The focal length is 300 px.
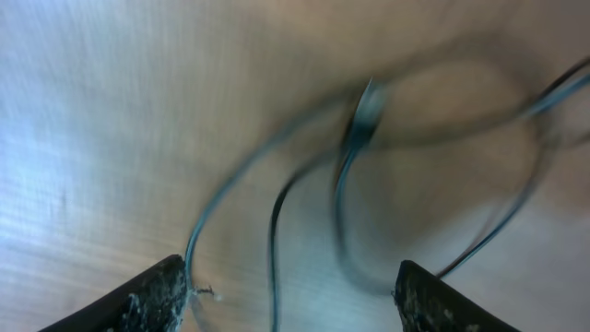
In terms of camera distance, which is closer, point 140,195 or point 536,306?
point 140,195

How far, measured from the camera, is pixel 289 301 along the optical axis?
20.4 cm

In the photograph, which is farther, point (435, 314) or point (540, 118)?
point (540, 118)

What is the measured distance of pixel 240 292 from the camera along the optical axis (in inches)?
7.50

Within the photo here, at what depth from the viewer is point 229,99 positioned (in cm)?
14.5

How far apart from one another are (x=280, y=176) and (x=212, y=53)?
0.235ft

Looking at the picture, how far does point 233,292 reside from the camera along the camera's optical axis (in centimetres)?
18.9

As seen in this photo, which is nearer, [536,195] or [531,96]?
[531,96]

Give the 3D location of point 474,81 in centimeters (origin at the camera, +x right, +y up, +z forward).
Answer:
(10.6, 5.1, 17.6)

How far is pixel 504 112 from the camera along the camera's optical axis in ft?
0.627

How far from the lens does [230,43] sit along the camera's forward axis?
13.6 centimetres

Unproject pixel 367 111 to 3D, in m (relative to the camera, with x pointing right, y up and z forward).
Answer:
(0.040, 0.031, 0.166)

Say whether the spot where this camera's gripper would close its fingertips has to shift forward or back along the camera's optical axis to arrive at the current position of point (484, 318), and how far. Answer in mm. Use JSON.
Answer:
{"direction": "back", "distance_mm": 36}

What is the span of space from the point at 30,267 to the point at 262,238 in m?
0.119

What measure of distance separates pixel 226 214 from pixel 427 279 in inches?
4.49

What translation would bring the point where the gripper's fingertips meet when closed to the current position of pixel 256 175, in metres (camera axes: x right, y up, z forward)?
(-0.020, 0.029, 0.068)

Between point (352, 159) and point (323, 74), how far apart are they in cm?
5.2

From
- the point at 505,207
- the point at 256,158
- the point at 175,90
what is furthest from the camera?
the point at 505,207

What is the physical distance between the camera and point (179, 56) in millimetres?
133

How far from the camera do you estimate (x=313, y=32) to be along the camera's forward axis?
0.144 metres

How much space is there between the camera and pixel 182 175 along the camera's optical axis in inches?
6.02

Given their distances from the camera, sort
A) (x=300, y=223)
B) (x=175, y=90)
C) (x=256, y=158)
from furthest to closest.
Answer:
(x=300, y=223), (x=256, y=158), (x=175, y=90)

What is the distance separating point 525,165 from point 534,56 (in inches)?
3.02

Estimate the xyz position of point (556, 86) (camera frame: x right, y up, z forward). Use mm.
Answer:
(171, 53, 194)

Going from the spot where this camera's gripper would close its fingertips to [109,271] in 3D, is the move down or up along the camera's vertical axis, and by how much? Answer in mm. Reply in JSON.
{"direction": "down", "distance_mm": 24}

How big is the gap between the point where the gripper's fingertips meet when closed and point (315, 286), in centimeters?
12.1

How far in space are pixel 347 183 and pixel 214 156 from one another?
0.259ft
